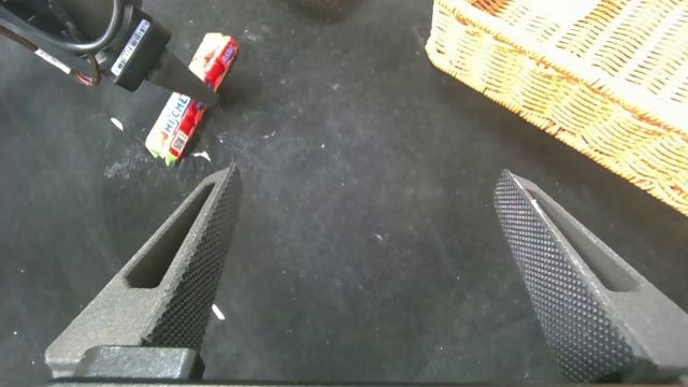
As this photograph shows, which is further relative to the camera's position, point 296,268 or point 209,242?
point 296,268

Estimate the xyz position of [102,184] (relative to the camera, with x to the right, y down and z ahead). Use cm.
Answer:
(-22.2, -1.2, 32.2)

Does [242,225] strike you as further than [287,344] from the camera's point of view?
Yes

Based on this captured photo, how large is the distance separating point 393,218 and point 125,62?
0.697 feet

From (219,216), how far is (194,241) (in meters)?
0.016

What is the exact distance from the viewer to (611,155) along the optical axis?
23.4 cm

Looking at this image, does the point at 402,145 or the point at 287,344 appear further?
the point at 402,145

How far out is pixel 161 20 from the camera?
381mm

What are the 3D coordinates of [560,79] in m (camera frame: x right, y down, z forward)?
(0.138, -0.074, 0.218)

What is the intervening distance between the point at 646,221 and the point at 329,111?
242mm

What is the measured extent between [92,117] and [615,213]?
462 millimetres

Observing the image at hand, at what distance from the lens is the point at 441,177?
264 millimetres

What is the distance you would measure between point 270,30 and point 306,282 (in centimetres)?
24.9

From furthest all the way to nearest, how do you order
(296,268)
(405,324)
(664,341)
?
1. (296,268)
2. (405,324)
3. (664,341)

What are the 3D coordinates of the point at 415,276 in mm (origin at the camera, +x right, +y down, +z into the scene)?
(52, 56, 245)

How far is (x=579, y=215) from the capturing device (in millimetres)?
237

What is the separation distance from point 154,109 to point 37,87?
15.8 centimetres

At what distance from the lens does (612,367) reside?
7.1 centimetres

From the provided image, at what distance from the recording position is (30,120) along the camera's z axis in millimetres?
363

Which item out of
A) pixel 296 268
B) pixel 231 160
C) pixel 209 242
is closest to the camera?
pixel 209 242

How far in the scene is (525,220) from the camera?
10.8 centimetres

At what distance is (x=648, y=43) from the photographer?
26.8 cm

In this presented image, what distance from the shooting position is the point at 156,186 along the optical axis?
1.020 ft
